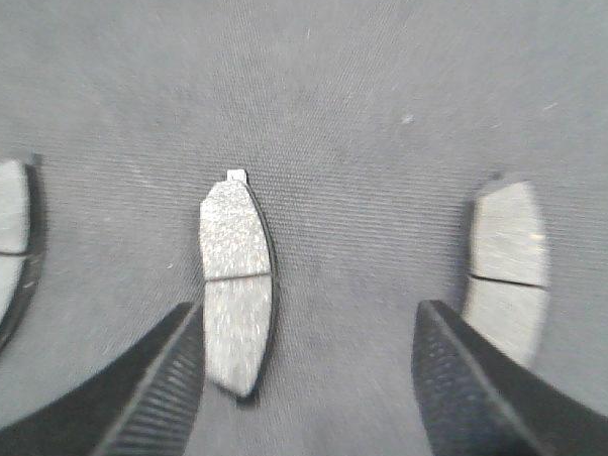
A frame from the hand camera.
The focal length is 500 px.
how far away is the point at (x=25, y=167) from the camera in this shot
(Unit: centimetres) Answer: 26.8 centimetres.
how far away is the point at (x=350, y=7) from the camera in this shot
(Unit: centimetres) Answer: 28.1 centimetres.
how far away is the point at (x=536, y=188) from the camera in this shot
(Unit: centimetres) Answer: 25.5 centimetres.
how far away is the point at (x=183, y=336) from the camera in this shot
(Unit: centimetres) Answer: 10.0 centimetres.
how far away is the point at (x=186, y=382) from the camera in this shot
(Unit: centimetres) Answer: 10.1 centimetres.
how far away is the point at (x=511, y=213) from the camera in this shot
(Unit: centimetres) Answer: 24.1 centimetres.
